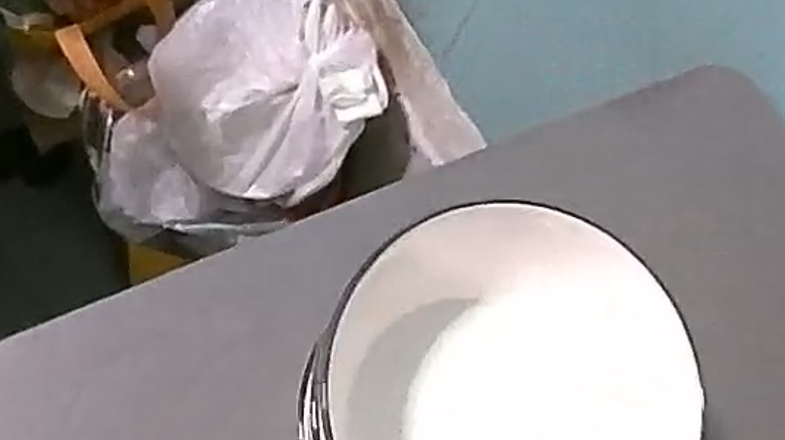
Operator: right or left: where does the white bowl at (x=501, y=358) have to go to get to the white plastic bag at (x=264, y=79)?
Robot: left
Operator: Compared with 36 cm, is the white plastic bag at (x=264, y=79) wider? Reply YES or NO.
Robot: NO
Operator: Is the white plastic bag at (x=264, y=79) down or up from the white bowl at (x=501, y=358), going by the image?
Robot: up
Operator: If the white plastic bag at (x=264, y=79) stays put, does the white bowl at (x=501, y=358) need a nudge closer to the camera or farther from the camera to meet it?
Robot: farther
